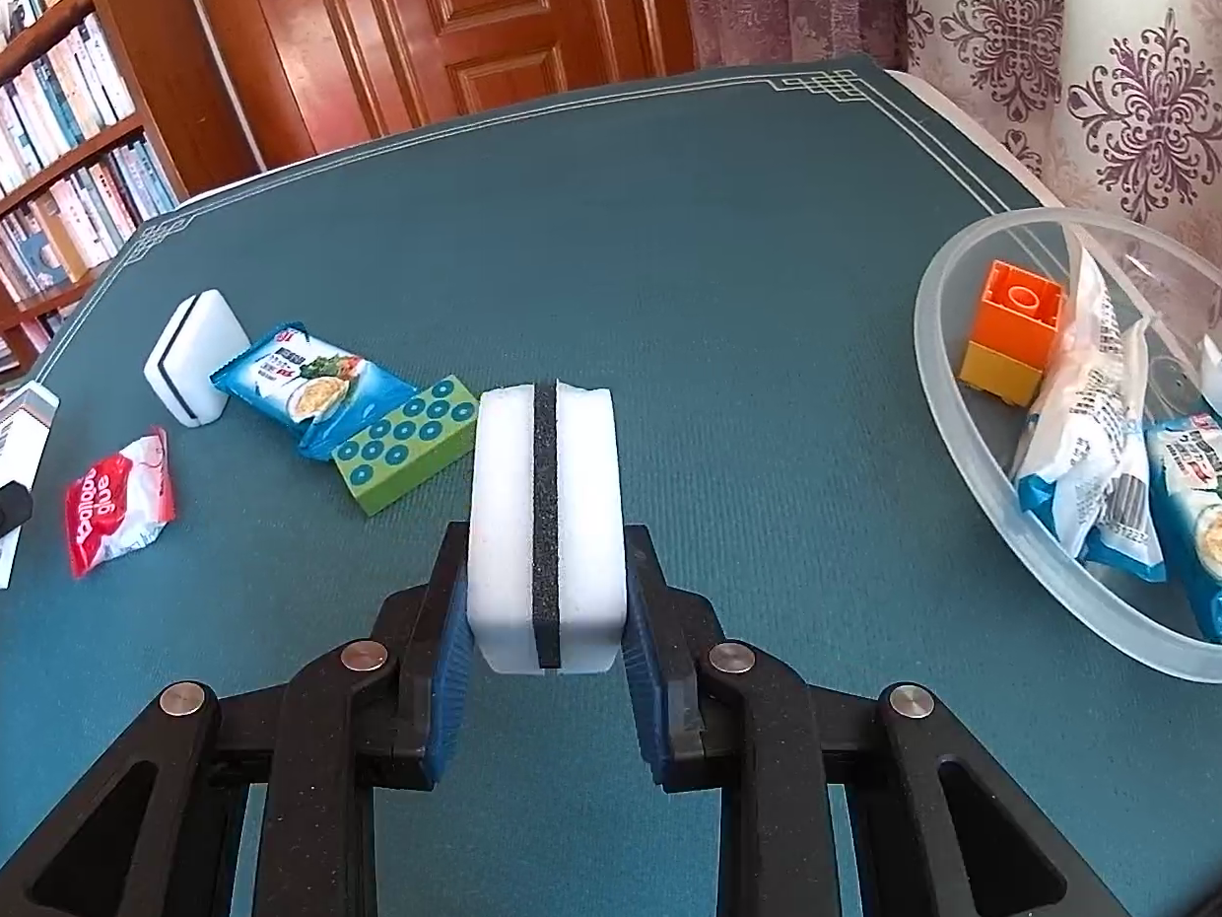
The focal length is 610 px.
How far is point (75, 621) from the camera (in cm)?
20.8
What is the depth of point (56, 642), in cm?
20.1
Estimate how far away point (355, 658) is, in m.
0.075
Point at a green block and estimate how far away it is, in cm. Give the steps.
Location: (413, 442)
Edges: (347, 485), (476, 400)
Apparent size = √((476 - 347)² + (485 - 400)²) = 154 px
Actual size ≈ 5.9 cm
Distance = focal length × actual size / apparent size = 610 × 5.9 / 154 = 23.4 cm
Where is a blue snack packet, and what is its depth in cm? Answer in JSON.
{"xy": [314, 387], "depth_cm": 25.0}
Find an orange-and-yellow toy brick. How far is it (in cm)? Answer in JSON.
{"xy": [1010, 339], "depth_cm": 16.6}
